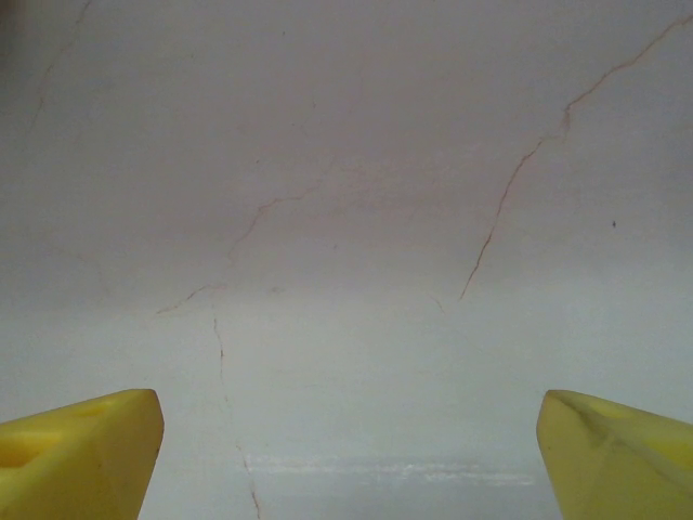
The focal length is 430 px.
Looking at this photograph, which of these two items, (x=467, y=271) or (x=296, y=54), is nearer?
(x=467, y=271)

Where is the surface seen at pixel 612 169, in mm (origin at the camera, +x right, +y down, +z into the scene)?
(104, -35, 163)

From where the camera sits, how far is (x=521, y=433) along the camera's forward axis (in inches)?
6.82

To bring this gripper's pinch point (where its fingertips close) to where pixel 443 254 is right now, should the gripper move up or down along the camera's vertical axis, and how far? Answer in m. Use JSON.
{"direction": "up", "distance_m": 0.036}

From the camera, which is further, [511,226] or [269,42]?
[269,42]

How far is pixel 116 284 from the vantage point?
23.5cm

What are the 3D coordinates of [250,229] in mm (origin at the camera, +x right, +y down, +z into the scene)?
(-46, -15, 211)

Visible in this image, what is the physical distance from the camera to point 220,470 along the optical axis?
21.6 cm

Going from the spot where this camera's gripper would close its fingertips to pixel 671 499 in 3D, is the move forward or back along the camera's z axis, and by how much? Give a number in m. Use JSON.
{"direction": "back", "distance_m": 0.036}

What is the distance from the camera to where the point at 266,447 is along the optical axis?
0.21 meters

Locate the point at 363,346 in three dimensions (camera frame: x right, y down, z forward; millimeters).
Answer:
(9, 39, 194)

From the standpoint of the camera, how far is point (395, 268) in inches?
7.45

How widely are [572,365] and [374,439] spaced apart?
90 mm

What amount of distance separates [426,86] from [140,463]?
17.2cm

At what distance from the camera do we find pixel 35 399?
254 millimetres

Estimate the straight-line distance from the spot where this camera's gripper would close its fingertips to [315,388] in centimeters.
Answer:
11.1

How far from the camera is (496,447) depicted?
0.578 feet

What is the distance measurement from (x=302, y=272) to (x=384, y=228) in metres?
0.04

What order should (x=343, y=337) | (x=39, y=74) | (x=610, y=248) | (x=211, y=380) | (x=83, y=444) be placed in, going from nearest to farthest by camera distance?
1. (x=83, y=444)
2. (x=610, y=248)
3. (x=343, y=337)
4. (x=211, y=380)
5. (x=39, y=74)

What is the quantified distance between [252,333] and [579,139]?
0.17m

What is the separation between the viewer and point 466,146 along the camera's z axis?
18.0cm

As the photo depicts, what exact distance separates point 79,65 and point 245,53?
0.357 feet

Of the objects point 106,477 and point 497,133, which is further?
point 497,133

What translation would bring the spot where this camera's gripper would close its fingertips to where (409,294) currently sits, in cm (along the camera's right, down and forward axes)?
(2.7, -1.9, 9.3)

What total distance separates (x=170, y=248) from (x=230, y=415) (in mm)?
92

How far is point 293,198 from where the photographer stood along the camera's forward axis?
0.669 feet

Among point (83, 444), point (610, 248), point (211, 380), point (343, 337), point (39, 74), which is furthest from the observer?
point (39, 74)
